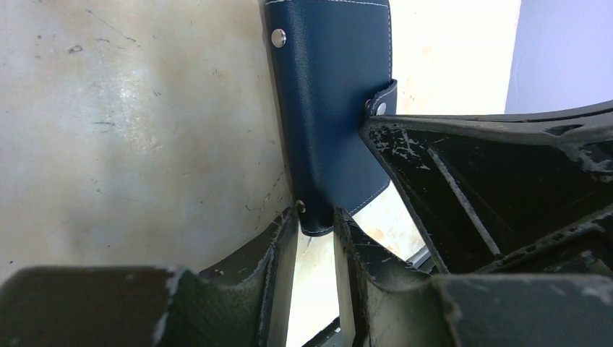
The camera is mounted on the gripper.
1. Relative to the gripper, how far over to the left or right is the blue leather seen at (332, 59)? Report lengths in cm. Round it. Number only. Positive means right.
+1
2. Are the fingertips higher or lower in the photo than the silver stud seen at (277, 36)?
lower
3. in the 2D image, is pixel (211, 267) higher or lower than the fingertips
lower
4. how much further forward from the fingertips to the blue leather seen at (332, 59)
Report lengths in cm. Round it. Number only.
4
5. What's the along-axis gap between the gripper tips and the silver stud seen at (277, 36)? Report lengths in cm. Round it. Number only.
4
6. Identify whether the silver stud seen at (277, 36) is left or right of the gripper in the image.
left
